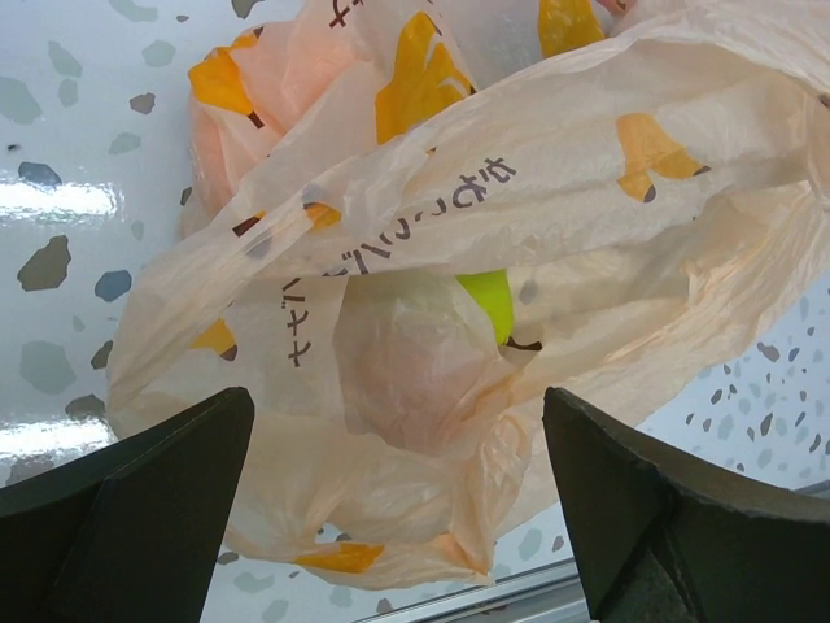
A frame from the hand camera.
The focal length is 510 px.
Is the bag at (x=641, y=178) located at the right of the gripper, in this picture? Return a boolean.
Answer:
true
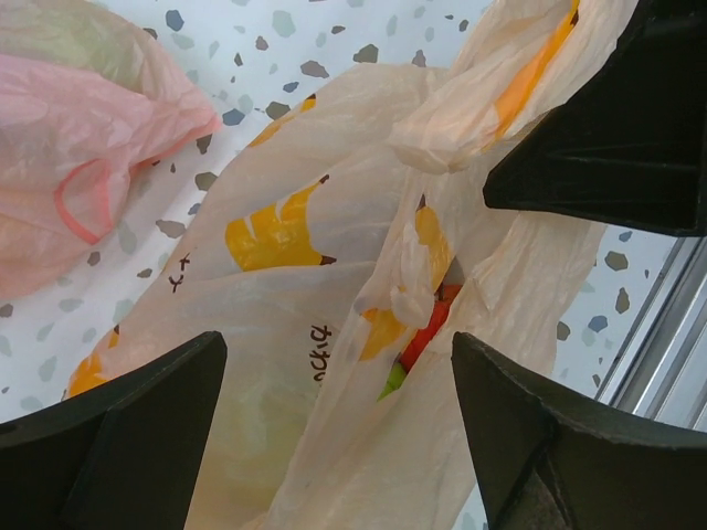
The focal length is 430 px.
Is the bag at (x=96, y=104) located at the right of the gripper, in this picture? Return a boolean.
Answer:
false
